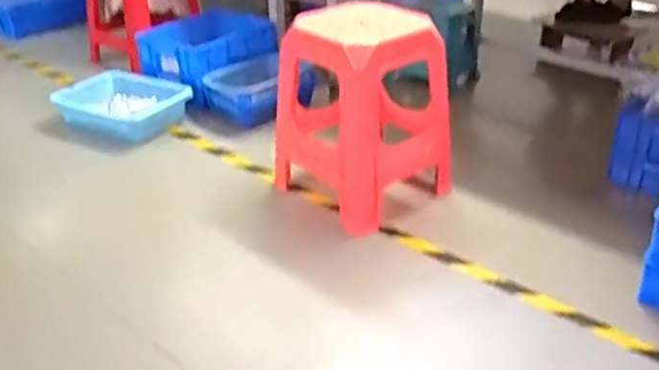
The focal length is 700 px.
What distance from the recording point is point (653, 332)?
4.542 feet

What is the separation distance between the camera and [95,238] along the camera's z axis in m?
1.847

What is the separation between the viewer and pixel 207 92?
2.120m

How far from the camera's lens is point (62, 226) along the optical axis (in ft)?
6.118

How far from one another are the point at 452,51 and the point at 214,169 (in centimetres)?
94.7

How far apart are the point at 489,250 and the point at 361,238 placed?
0.320m

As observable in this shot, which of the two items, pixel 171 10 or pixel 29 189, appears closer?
pixel 29 189

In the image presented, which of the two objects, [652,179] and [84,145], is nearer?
[652,179]

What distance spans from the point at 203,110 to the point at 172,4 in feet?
2.126

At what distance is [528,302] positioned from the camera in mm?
1456

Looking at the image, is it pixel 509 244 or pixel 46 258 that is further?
pixel 46 258

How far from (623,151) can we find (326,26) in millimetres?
838

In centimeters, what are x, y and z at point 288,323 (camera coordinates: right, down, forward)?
(-9.1, 30.7, 155.5)

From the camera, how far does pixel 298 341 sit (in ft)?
5.089

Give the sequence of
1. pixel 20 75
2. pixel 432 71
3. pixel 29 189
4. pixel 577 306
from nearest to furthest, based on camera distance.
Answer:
pixel 577 306
pixel 432 71
pixel 29 189
pixel 20 75

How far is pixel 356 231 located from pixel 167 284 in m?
0.464

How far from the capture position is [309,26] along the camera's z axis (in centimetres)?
161.3

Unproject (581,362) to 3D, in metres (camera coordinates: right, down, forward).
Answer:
(0.507, 0.357, 1.388)

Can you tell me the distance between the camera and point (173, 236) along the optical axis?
1852 millimetres

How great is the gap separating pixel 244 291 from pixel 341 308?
0.727ft

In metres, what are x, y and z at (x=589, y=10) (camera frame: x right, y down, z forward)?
(0.969, -0.652, 2.596)

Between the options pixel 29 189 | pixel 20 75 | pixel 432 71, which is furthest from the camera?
pixel 20 75

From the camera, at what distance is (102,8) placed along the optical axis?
254.5 centimetres
